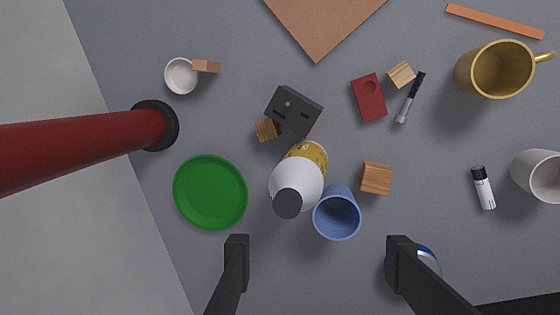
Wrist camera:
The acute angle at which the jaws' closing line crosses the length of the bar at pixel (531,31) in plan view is 18 degrees.
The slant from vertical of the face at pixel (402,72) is 90 degrees.
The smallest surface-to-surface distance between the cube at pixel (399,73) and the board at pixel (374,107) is 1.3 centimetres.
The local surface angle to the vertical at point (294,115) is 90 degrees.
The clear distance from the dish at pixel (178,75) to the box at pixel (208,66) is 0.9 centimetres.
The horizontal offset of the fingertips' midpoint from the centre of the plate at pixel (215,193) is 22.9 centimetres.
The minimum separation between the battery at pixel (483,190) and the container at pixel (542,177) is 3.2 centimetres.
